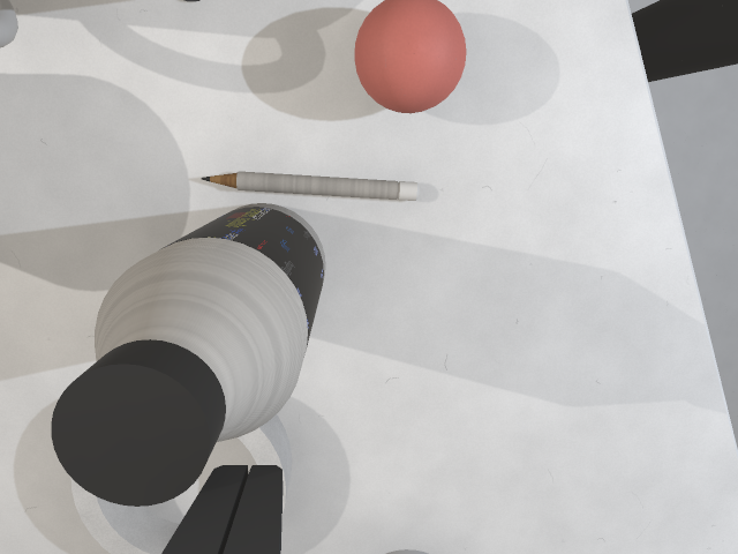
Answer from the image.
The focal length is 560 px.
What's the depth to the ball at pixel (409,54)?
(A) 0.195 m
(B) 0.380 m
(A) 0.195 m
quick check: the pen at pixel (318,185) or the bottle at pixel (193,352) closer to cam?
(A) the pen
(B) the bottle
(B) the bottle
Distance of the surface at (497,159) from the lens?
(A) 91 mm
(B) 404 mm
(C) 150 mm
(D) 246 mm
(D) 246 mm
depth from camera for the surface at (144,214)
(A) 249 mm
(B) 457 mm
(A) 249 mm
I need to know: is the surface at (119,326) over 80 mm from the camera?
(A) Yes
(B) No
(A) Yes
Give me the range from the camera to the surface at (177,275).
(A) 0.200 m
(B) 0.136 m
(B) 0.136 m
